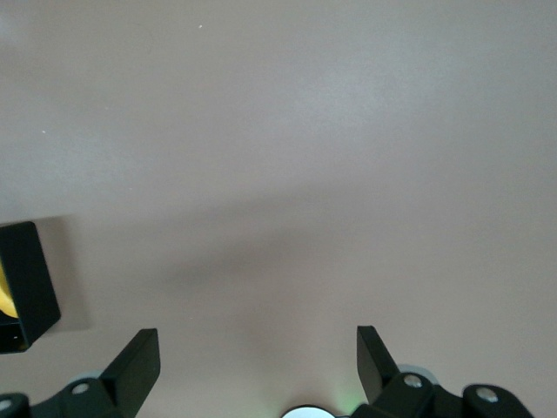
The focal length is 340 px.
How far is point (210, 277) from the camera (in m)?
0.676
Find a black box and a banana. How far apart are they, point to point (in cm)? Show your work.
Black box: at (23, 269), depth ≈ 62.8 cm
Banana: at (6, 300), depth ≈ 62.1 cm
Offset across the image ≈ 6.3 cm
Depth offset = 62.8 - 62.1 = 0.7 cm
Straight-line distance = sqrt(offset across the image^2 + depth offset^2) = sqrt(6.3^2 + 0.7^2) = 6.3 cm
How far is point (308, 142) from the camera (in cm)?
60.8
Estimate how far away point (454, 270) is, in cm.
62.8
